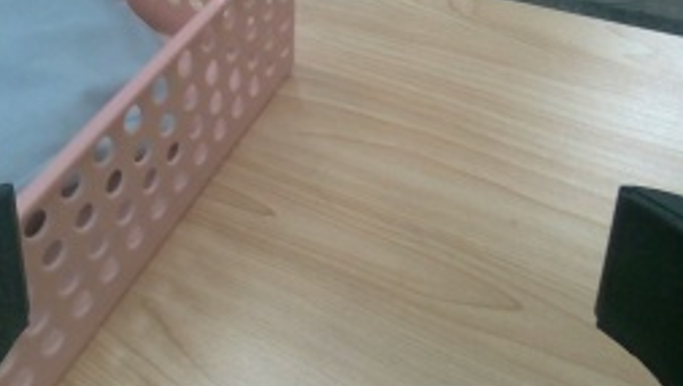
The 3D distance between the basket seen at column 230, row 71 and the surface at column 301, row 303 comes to 9.4 centimetres.
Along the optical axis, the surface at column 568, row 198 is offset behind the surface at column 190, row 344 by 4.4 centimetres.
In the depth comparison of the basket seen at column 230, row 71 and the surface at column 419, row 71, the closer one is the basket seen at column 230, row 71.
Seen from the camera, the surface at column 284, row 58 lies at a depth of 27.8 centimetres.
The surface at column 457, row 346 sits 20.9 centimetres from the camera.
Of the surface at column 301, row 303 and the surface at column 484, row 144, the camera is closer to the surface at column 301, row 303.
